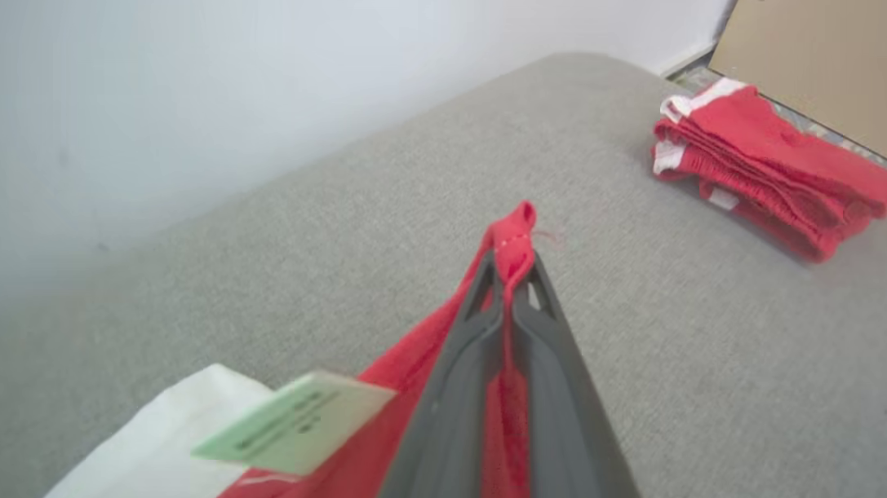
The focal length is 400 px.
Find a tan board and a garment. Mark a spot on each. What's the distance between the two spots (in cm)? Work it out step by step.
Tan board: pixel (875, 34), depth ≈ 80.1 cm
Garment: pixel (781, 177), depth ≈ 24.1 cm
Difference across the image ≈ 75.0 cm
Depth difference = 80.1 - 24.1 = 56.0 cm
Total distance = √(difference across the image² + depth difference²) = √(75.0² + 56.0²) = 93.6 cm
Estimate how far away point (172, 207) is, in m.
0.368
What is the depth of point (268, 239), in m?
0.244
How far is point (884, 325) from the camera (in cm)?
24.1
